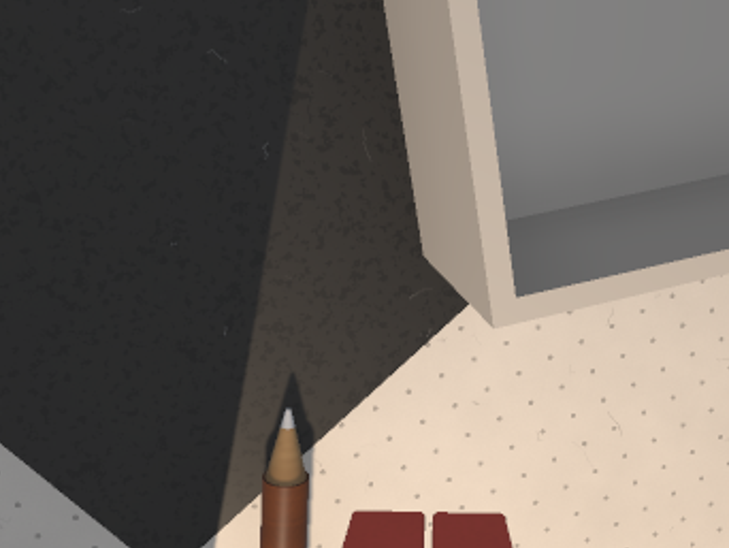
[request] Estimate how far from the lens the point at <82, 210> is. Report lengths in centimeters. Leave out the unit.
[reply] 31.8
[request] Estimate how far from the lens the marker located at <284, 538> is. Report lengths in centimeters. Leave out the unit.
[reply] 34.3
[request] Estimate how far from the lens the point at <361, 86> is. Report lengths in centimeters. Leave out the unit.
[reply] 32.3
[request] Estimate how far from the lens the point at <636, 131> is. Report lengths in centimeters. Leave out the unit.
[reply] 34.1
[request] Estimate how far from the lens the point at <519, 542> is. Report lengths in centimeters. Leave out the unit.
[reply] 38.3
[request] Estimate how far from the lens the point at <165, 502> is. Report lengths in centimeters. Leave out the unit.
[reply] 34.9
